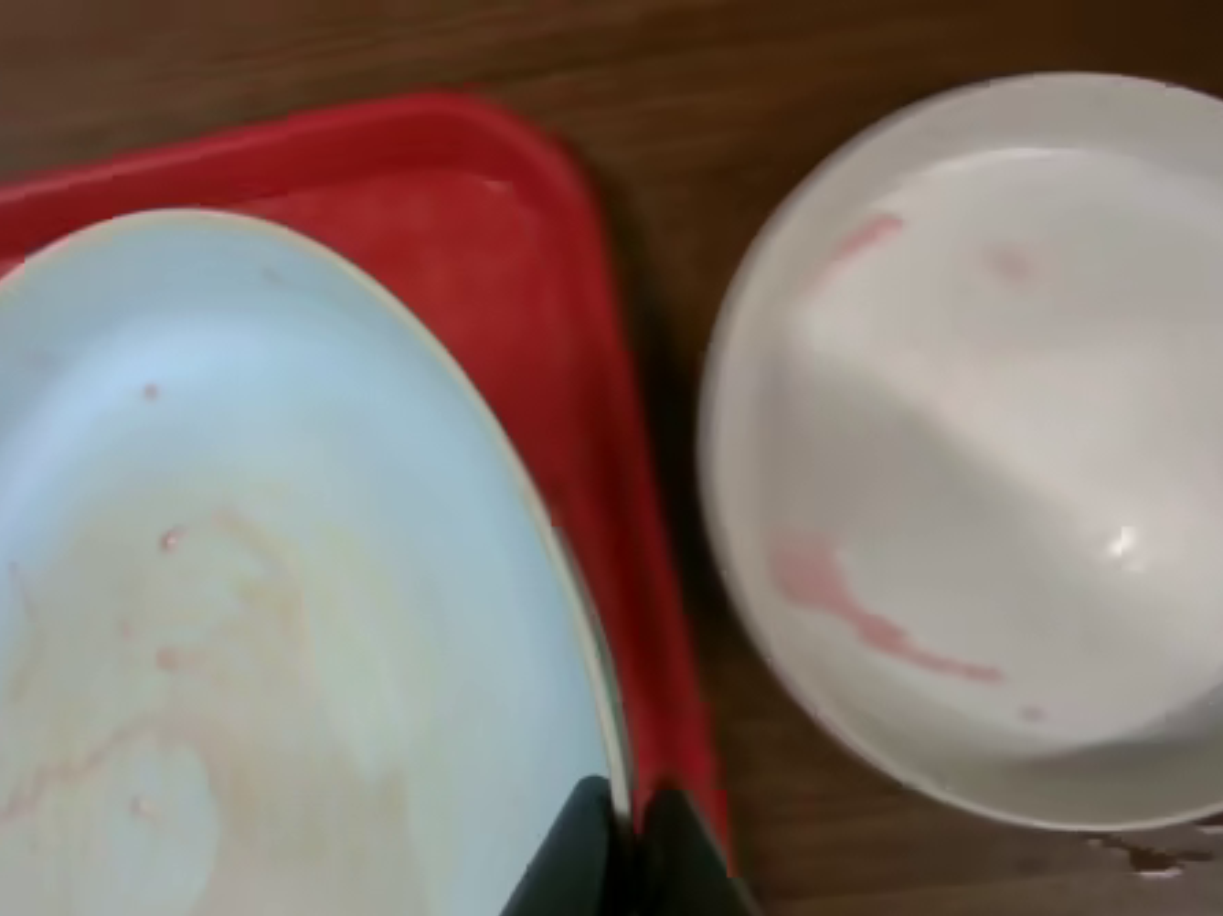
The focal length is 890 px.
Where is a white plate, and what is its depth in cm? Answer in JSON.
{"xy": [1090, 437], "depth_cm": 23.2}
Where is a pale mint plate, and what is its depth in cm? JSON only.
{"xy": [231, 604], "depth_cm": 12.9}
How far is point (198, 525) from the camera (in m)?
0.13
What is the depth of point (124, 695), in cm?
13.8
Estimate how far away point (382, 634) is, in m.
0.12
